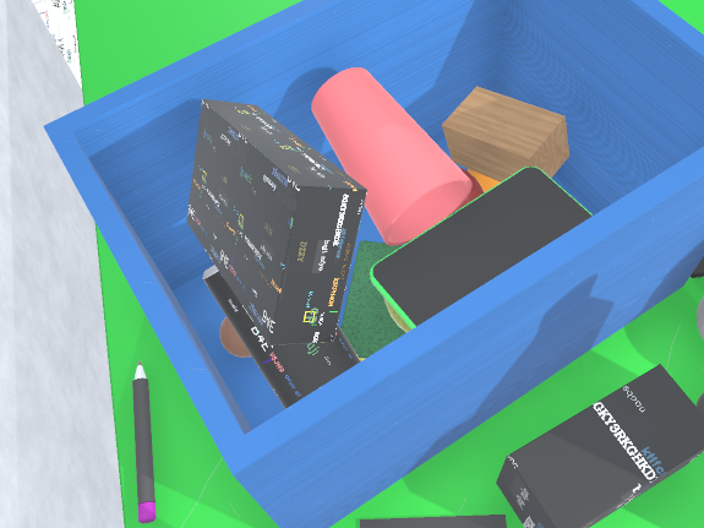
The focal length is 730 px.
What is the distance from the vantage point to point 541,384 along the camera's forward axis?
22.75 inches

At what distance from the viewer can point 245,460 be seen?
0.34 meters

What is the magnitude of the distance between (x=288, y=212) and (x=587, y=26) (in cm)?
30.5

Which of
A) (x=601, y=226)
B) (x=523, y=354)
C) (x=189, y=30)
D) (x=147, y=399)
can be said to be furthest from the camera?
(x=189, y=30)

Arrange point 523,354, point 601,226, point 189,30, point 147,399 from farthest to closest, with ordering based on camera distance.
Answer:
point 189,30 > point 147,399 > point 523,354 > point 601,226

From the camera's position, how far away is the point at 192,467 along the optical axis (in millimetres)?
567

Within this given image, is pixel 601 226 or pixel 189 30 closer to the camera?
pixel 601 226

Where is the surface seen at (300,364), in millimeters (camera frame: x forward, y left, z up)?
(505, 36, -70)

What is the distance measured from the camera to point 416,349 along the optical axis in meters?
0.36

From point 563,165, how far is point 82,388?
2.947ft

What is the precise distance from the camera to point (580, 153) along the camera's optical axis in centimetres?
61.8

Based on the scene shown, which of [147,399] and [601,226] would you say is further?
[147,399]

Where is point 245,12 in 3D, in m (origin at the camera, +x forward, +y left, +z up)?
(0.819, 0.120, 0.284)

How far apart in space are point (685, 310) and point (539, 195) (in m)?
0.18

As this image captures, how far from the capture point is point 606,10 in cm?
50.1

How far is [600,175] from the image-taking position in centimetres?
60.9

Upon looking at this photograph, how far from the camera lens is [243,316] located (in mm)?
506

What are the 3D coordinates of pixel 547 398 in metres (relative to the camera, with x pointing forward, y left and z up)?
(0.572, -0.155, -0.107)

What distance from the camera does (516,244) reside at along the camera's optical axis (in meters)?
0.50

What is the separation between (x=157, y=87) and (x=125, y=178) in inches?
3.03

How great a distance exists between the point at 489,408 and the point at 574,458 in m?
0.08

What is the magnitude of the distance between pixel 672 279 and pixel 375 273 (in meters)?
0.25

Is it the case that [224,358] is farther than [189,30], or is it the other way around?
[189,30]
